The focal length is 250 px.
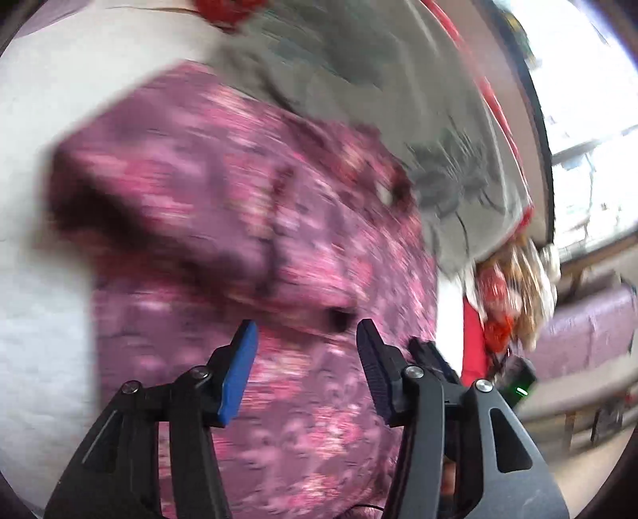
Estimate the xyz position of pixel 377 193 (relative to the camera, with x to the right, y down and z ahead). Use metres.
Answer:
(0.089, -0.088, 0.299)

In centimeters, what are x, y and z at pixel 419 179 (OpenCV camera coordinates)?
(17.0, -12.4, 33.4)

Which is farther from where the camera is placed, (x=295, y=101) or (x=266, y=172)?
(x=295, y=101)

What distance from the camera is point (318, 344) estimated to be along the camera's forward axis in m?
0.200

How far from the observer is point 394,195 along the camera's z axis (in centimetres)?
31.9

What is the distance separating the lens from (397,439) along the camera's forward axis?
23.9 cm

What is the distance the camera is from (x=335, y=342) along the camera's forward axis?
214 mm

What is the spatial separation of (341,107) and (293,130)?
0.083 meters

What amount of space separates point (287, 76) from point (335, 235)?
192 mm

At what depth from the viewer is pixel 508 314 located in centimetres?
73.9

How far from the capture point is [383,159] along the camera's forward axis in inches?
11.62

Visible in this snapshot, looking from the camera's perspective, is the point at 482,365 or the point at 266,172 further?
the point at 482,365

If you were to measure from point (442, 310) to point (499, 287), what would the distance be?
549mm

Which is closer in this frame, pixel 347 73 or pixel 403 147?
pixel 347 73

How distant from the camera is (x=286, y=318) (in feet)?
0.588

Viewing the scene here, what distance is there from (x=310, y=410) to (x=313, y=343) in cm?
5.8

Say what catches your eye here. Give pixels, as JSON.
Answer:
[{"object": "window", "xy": [590, 120]}]

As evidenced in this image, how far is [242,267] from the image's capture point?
0.139m
